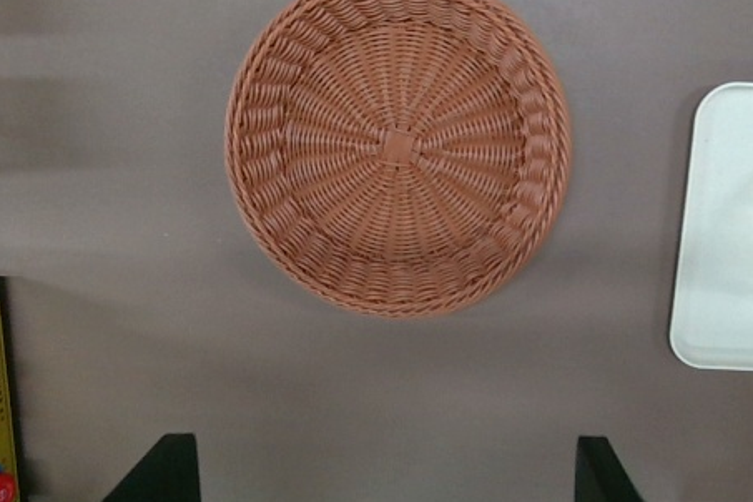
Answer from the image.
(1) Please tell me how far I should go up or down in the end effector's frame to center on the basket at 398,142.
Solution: 7 centimeters up in the tool frame.
